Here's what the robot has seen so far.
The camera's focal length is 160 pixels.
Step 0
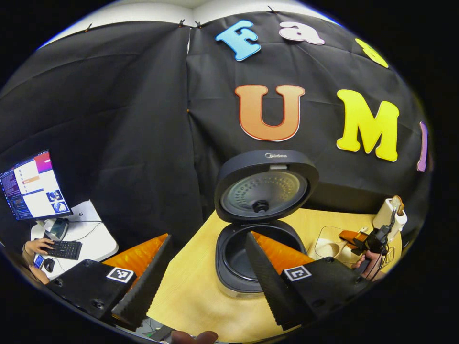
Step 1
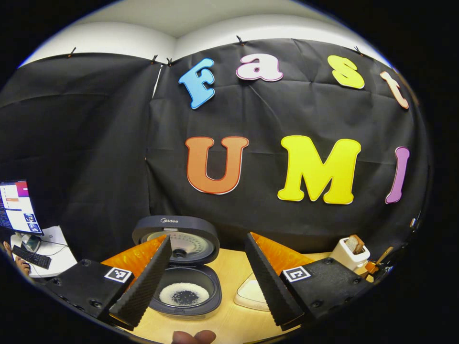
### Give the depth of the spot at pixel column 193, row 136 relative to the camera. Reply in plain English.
Depth: 72.9 cm.

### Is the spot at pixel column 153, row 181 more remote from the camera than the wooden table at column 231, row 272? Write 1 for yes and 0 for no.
1

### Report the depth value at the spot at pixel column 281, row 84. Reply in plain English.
Maybe 50.6 cm.

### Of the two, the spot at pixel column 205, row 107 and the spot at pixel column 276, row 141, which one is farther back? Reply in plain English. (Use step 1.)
The spot at pixel column 205, row 107 lies farther out.

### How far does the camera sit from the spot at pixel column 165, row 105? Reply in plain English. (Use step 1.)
Maybe 78.8 cm.

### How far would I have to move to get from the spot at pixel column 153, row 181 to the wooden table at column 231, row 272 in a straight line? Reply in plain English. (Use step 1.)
roughly 70.5 cm

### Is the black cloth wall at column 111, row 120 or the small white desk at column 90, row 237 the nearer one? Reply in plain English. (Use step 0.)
The small white desk.

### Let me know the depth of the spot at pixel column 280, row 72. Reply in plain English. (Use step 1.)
The depth is 49.2 cm.

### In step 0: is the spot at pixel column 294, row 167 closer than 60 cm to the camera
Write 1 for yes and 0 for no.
1

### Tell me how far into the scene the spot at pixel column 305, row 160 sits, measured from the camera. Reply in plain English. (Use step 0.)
Depth: 23.9 cm.

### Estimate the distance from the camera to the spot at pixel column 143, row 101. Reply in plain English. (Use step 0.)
About 59.7 cm from the camera.

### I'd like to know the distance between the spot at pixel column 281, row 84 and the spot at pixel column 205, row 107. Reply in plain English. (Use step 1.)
It's about 39.2 cm.

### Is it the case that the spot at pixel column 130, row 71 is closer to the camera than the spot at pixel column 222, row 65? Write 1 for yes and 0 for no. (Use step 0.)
1

